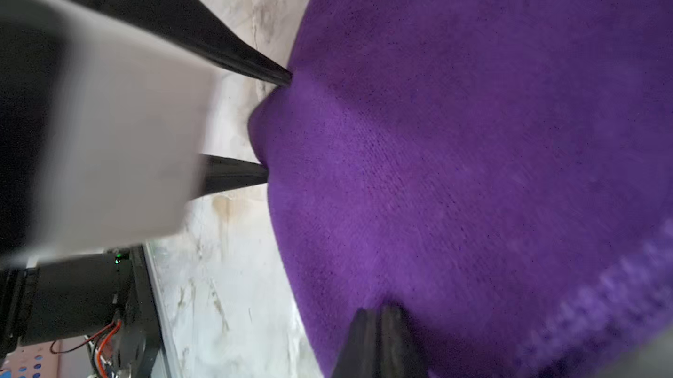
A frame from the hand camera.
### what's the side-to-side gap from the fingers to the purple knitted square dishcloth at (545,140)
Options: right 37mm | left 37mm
right 37mm

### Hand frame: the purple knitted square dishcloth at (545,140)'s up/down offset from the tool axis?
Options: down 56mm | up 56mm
up 56mm

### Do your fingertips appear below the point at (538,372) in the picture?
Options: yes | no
no

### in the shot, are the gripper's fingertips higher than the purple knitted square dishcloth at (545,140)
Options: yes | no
no

